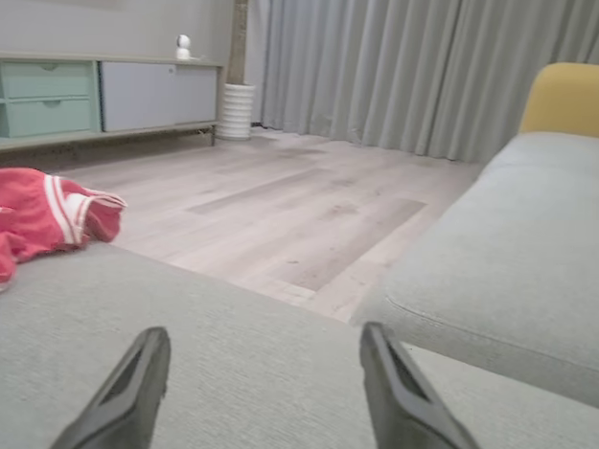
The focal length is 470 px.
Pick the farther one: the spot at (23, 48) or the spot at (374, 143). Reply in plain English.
Out of the spot at (23, 48) and the spot at (374, 143), the one further from the camera is the spot at (374, 143).
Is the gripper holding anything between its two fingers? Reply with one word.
No
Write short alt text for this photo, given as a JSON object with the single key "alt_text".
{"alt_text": "A living room seen from a gripper above a grey sofa, with a red and white garment, a pale wood floor and a low cabinet beyond."}
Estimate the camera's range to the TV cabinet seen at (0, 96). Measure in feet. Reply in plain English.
The distance from the camera to the TV cabinet seen at (0, 96) comes out to 6.2ft.
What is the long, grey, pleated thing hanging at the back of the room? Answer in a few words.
A floor-length curtain
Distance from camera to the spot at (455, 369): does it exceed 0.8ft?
Yes.
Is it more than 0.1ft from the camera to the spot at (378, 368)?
Yes.
